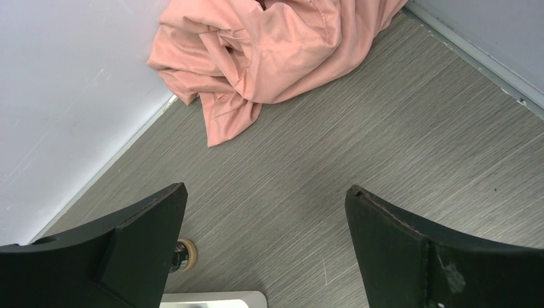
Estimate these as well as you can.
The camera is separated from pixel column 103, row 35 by 32.8 cm.
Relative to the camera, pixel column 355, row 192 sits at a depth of 13.4 cm.
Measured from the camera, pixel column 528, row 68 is 23.9 cm away.
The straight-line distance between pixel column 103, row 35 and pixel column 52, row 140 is 18.3 cm.
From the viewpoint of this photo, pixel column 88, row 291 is 7.0 cm away.
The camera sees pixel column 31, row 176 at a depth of 42.9 cm.
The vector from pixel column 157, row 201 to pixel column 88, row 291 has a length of 4.7 cm.
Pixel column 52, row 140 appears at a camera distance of 40.1 cm.
